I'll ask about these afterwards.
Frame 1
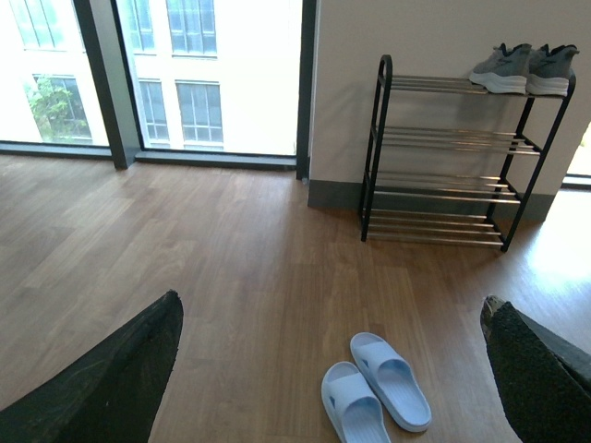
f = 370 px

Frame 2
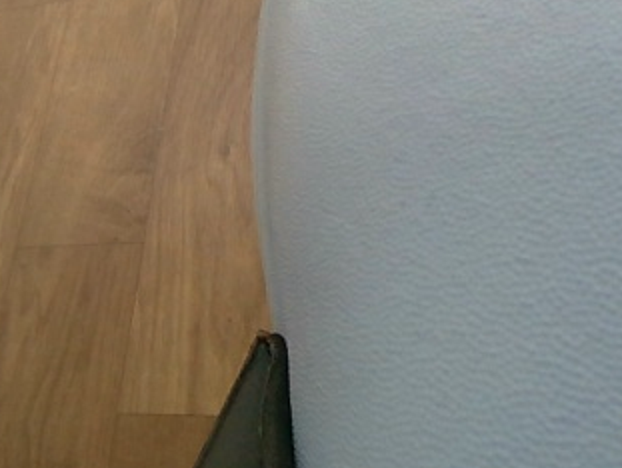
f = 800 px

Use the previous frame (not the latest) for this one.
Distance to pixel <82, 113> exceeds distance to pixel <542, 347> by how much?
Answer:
178.9 centimetres
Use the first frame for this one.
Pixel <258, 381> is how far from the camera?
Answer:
74.6 centimetres
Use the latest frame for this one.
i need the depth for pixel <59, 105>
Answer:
61.4 centimetres
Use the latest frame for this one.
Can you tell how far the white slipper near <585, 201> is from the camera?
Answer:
6.1 centimetres
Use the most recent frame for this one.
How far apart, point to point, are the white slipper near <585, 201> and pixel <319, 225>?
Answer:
2.5 centimetres
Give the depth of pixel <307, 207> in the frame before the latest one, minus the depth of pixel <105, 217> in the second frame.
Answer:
78.0 centimetres
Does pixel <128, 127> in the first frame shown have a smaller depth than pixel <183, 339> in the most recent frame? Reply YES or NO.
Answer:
NO
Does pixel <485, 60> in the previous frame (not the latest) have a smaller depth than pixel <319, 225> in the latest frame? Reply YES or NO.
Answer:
NO
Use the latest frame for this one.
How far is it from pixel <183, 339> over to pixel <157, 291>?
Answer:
3.9 centimetres
